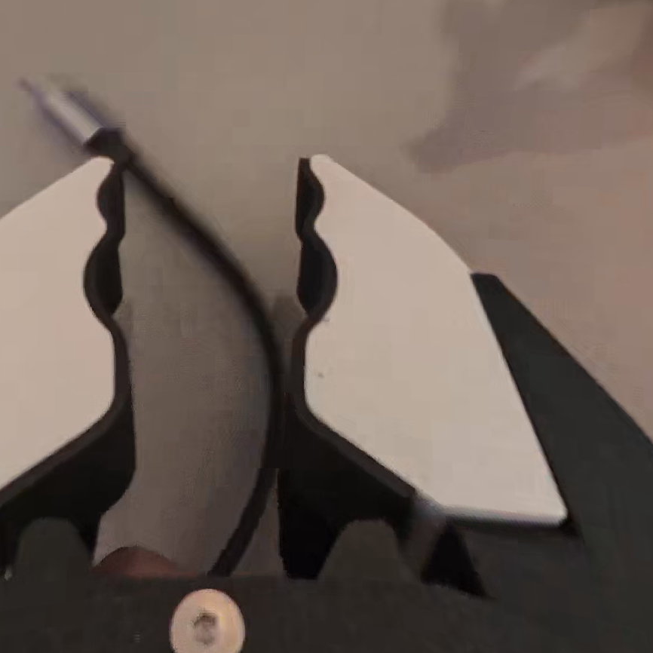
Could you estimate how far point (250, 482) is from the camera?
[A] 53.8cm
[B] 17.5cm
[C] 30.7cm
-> [B] 17.5cm
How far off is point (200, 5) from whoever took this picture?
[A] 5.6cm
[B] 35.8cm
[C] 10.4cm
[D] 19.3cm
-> [D] 19.3cm
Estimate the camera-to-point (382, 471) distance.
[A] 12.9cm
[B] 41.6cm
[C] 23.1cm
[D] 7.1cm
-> [D] 7.1cm
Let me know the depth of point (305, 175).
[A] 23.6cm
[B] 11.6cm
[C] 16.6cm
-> [B] 11.6cm
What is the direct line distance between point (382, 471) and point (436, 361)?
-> 1.9cm
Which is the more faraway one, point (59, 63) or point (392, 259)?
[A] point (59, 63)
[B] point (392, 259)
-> [A] point (59, 63)
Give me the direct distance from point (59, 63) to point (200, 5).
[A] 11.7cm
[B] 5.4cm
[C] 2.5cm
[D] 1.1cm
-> [B] 5.4cm
